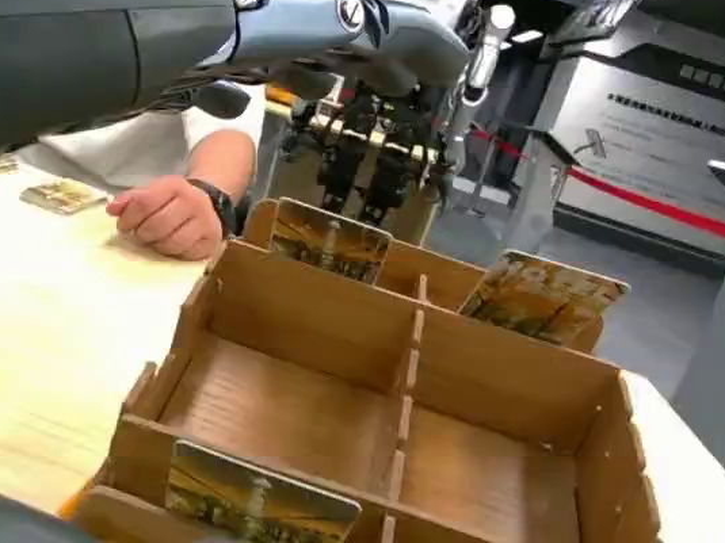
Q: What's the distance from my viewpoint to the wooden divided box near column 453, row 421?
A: 11.8 in
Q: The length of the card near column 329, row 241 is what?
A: 2.2 in
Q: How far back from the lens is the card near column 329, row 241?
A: 10.9 in
